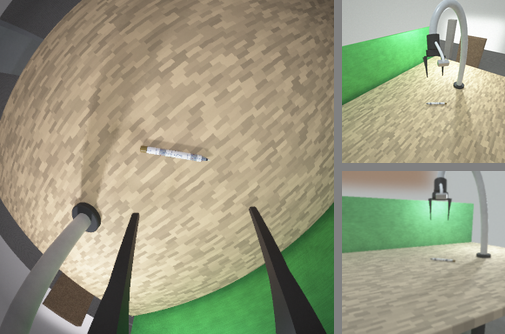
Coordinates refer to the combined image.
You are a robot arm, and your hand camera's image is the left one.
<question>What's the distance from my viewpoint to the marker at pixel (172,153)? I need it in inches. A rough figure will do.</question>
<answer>13 in.</answer>
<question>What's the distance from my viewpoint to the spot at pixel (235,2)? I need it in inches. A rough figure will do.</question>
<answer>9 in.</answer>
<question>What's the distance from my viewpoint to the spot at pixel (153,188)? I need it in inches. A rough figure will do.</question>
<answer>14 in.</answer>
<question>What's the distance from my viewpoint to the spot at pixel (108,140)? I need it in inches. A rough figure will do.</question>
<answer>14 in.</answer>
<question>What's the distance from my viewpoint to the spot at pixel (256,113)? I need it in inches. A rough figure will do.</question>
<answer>12 in.</answer>
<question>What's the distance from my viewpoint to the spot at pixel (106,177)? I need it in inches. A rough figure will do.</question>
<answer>14 in.</answer>
